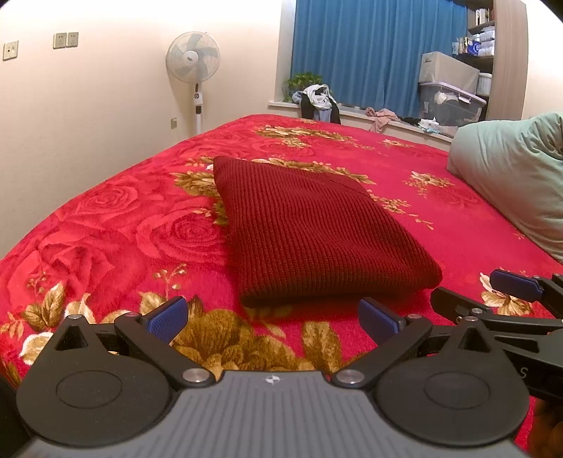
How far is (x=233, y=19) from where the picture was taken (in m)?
1.641

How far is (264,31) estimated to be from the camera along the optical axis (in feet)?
5.559

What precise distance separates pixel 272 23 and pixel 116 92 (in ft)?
4.432

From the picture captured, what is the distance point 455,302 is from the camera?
5.39 inches

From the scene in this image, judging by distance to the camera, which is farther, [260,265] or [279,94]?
[279,94]

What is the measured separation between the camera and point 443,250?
0.435m

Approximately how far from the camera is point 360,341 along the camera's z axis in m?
0.264

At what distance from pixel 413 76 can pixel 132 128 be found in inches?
104.99

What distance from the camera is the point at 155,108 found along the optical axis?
175.5 centimetres

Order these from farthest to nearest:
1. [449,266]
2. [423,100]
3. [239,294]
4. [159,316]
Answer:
[423,100], [449,266], [239,294], [159,316]

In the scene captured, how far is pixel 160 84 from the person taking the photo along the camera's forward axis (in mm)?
1696

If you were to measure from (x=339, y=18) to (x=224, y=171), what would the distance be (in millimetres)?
2748

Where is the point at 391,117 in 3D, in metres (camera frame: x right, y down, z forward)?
(1.008, -1.020, 1.941)

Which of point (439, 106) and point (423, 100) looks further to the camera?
point (423, 100)

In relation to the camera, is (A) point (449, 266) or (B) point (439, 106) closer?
(A) point (449, 266)

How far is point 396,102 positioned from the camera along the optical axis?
2.290 metres

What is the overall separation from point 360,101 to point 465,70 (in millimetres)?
1204

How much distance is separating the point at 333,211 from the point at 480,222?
0.581 m

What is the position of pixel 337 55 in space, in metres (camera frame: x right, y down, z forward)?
(0.657, -1.871, 2.211)

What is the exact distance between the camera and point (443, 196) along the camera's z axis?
721 mm

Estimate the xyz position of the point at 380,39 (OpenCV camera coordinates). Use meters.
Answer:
(1.091, -2.010, 1.980)

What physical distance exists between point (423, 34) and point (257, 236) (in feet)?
9.877

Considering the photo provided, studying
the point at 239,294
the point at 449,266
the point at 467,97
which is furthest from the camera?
the point at 467,97
